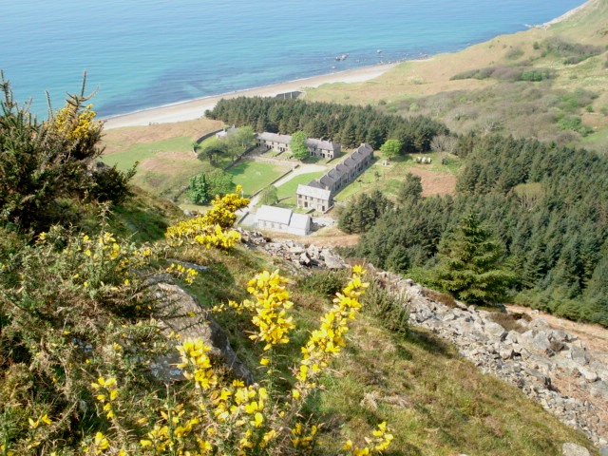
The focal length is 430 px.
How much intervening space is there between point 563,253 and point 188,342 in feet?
142

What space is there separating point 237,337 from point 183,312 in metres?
1.70

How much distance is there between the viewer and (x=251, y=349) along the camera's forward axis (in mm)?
8977

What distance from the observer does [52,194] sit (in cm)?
876

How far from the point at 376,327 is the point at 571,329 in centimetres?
1968

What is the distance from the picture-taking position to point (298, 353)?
32.2 ft

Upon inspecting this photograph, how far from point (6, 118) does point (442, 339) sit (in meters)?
14.9

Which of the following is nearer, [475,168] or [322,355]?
[322,355]

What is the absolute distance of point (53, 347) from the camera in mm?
5039

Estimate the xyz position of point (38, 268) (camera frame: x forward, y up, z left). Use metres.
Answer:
(5.95, -0.56, 3.71)

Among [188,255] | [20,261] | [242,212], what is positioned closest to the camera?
[20,261]

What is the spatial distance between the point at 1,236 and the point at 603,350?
87.3ft

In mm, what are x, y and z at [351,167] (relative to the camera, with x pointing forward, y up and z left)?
(74938, 10613, -8440)

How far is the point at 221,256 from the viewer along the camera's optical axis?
1377 cm

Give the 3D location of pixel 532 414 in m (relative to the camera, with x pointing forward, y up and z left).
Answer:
(12.24, -5.37, -6.57)

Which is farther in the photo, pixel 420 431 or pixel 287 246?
pixel 287 246

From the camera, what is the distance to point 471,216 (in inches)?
1078

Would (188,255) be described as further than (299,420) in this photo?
Yes

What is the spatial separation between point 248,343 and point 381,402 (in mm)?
3163

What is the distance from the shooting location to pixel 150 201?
19.1m

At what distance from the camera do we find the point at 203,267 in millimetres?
12156

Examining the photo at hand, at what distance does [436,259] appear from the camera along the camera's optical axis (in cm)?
4369

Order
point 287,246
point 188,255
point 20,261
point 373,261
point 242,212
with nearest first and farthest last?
point 20,261
point 188,255
point 287,246
point 373,261
point 242,212
